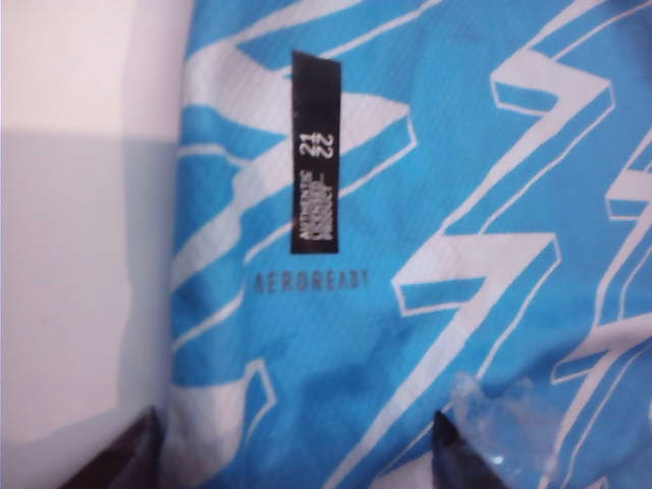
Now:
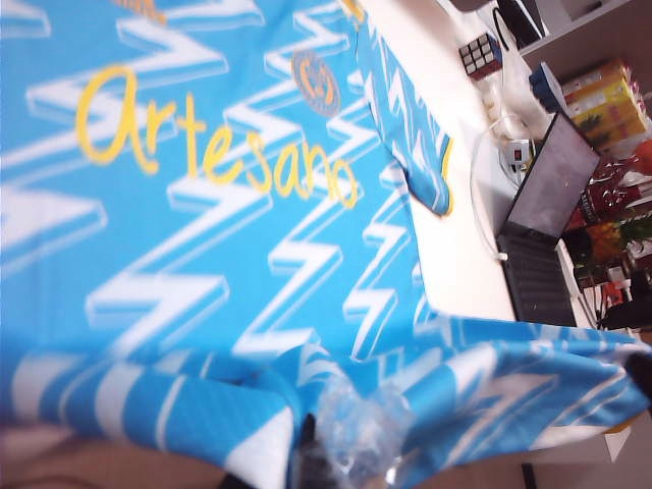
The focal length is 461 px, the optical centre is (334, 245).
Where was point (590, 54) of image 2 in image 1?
out of view
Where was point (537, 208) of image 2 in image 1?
out of view
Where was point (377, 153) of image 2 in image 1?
out of view
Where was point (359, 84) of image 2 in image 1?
out of view
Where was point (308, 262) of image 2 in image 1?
out of view
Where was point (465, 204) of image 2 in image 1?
out of view
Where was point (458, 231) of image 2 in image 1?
out of view
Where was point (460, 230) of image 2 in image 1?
out of view
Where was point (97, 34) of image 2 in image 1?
out of view
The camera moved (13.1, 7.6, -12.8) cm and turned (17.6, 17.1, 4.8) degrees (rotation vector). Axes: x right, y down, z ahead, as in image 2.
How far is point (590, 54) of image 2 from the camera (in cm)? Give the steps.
In image 1: out of view, so can't triangulate
Depth ≈ 102.1 cm
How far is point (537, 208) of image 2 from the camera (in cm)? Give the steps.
In image 1: out of view, so can't triangulate
Depth ≈ 80.3 cm
